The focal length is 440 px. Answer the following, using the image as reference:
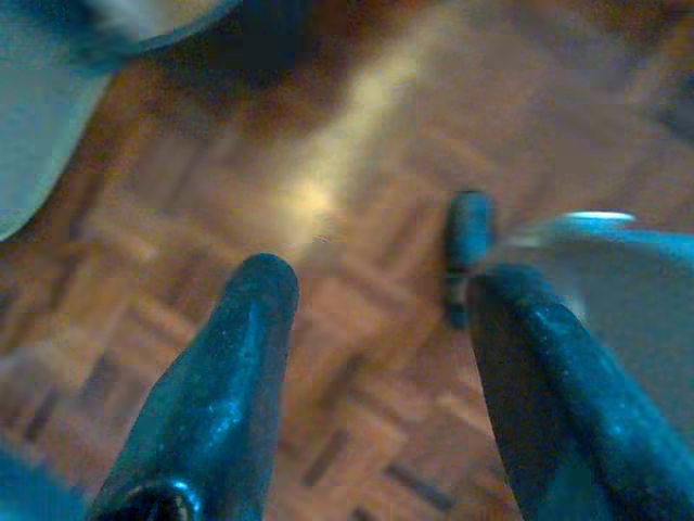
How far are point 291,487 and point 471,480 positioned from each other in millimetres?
297

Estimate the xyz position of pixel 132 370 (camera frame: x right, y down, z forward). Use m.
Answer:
(-0.369, 0.188, 0.751)

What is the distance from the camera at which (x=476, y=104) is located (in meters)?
0.604

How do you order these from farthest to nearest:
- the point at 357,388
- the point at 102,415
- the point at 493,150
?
the point at 102,415 > the point at 357,388 > the point at 493,150

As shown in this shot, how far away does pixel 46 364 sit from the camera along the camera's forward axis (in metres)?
0.794

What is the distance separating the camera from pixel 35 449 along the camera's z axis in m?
0.824

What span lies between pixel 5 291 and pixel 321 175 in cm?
62.8

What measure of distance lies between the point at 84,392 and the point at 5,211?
1.107 ft

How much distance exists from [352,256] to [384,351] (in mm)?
153

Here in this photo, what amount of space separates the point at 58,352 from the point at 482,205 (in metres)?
0.769

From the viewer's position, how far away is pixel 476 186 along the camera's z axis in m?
0.618

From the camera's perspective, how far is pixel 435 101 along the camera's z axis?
0.610 metres

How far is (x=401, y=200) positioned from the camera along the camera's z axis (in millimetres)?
635

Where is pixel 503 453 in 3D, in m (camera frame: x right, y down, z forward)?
(0.029, 0.035, 0.080)

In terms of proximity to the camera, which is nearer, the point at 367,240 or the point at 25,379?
the point at 367,240

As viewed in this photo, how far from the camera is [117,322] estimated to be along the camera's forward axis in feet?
2.445

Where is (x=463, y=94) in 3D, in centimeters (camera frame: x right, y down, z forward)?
(16.2, -23.1, 60.5)

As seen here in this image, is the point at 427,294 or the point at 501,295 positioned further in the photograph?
the point at 427,294

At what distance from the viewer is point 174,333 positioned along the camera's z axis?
72.3 cm

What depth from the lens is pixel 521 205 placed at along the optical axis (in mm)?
615

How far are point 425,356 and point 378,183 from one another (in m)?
0.268

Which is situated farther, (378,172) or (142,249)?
(142,249)

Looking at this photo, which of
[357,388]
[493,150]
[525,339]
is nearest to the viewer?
[525,339]
